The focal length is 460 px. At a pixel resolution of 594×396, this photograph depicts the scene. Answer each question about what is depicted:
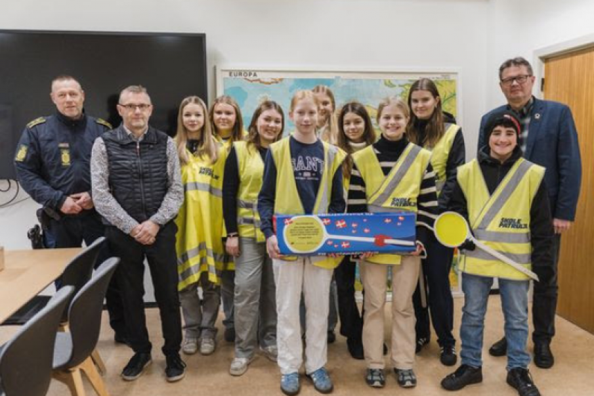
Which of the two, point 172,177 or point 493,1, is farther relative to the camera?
point 493,1

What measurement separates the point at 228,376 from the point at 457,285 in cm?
213

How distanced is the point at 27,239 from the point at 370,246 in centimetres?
271

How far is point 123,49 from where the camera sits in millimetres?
3283

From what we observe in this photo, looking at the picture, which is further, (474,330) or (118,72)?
(118,72)

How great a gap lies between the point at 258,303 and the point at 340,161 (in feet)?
3.22

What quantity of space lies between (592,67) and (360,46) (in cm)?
159

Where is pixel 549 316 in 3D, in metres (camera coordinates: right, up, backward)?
(1.40, -0.66, -2.56)

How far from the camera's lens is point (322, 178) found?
7.36ft

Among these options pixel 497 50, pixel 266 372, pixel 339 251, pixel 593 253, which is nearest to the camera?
pixel 339 251

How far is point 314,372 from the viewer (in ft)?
7.72

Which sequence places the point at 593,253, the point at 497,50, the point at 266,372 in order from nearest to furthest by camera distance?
the point at 266,372 → the point at 593,253 → the point at 497,50

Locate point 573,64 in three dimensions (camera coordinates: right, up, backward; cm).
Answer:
(187, 90, -312)

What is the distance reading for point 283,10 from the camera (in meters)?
3.54

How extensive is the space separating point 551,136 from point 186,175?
2068mm

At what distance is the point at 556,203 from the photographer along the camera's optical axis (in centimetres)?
260

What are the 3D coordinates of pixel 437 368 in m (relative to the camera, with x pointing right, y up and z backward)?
(0.78, -0.95, -2.57)

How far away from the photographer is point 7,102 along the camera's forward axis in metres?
3.21

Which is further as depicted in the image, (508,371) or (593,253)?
(593,253)

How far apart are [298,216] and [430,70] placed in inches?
84.0

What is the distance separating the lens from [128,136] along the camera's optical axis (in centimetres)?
233

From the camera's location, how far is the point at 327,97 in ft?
8.95

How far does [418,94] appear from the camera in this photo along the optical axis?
8.34 ft
